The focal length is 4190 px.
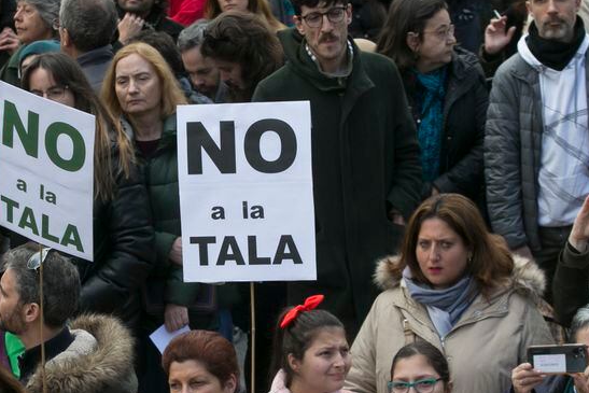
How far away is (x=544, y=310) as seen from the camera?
58.6ft

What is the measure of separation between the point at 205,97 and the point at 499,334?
4394mm

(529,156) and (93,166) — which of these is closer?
(93,166)

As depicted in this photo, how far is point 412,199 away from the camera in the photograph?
1938 cm

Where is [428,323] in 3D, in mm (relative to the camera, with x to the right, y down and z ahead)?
(528, 502, 16561)

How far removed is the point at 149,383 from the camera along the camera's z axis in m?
19.1

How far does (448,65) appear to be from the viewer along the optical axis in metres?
20.7

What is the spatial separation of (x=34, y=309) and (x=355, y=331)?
11.3 feet

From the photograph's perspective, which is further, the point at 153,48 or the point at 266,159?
the point at 153,48

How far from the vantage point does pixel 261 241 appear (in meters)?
14.6

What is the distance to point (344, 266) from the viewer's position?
19.2 meters

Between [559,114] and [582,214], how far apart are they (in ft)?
8.67

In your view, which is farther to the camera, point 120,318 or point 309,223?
point 120,318

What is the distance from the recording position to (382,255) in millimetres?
19202

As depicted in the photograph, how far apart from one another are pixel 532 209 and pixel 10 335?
12.0 feet

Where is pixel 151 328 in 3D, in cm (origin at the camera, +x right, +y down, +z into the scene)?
(-65, 61, 1913)

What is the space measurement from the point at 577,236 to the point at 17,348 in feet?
7.78

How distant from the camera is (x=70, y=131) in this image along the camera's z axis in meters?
15.7

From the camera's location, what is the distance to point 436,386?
1462 centimetres

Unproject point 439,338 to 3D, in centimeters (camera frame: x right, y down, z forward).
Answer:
(57, 56, 1650)

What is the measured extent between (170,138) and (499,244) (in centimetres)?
265
